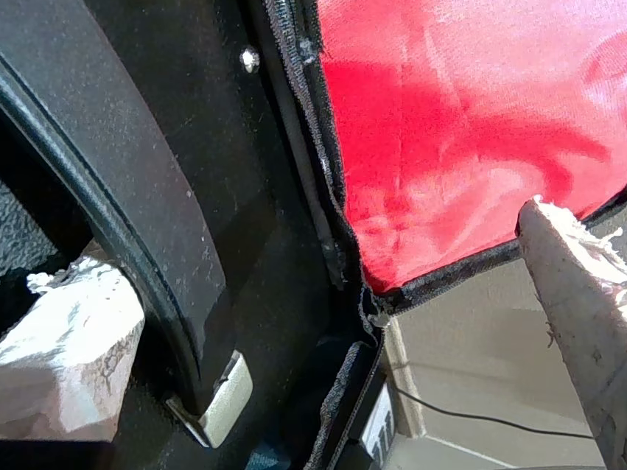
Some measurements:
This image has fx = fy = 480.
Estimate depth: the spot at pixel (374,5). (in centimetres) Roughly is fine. 18 centimetres
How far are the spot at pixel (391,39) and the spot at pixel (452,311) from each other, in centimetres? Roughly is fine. 38 centimetres
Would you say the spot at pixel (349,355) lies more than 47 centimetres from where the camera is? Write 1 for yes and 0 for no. 0
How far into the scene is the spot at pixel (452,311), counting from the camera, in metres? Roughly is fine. 0.51 metres
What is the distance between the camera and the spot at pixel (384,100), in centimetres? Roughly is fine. 20 centimetres
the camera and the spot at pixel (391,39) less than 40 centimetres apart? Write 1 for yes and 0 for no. 1
